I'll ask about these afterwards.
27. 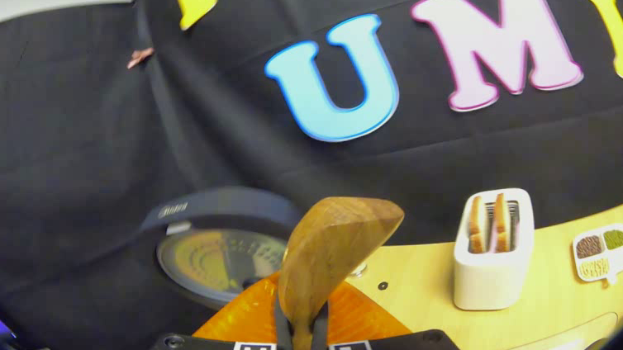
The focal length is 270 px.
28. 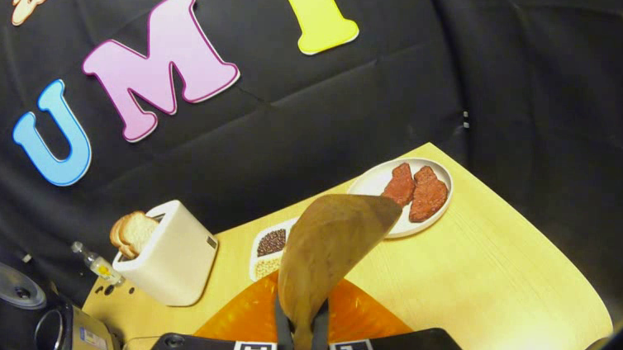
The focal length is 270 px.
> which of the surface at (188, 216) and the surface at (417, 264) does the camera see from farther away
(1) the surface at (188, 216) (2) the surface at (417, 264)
(1)
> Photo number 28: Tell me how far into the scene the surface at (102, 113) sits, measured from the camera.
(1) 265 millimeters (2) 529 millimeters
(2)
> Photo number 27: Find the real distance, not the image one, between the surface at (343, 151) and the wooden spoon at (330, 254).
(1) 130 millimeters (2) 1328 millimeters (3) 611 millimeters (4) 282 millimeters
(3)
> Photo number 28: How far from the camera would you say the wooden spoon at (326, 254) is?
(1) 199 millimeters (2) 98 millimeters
(2)
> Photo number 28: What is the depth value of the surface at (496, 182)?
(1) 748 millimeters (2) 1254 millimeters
(1)
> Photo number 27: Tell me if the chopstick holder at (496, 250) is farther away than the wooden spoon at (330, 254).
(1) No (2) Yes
(2)
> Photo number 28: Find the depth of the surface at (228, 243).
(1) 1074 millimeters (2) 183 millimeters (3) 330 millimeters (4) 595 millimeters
(4)
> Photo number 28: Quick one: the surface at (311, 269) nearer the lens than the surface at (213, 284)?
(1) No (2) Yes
(2)
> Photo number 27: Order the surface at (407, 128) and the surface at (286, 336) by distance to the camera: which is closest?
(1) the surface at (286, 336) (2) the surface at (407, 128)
(1)
